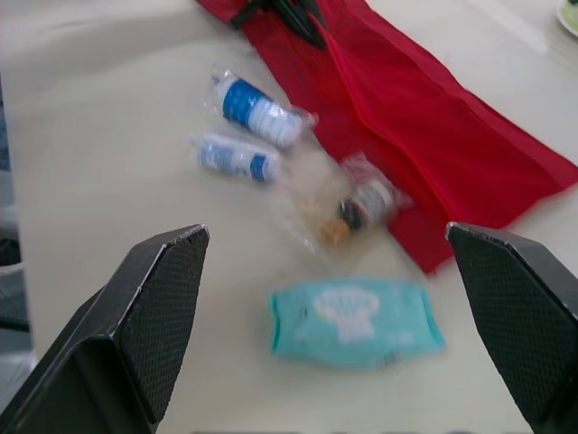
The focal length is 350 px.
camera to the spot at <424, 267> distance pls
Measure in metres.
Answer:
0.250 m
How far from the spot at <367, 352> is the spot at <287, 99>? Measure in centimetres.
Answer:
24.1 cm
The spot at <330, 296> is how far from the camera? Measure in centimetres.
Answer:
21.3 cm
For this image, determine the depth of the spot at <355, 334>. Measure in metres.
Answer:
0.206 m
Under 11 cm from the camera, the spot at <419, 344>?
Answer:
nope
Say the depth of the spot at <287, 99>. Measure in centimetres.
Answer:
34.1 cm
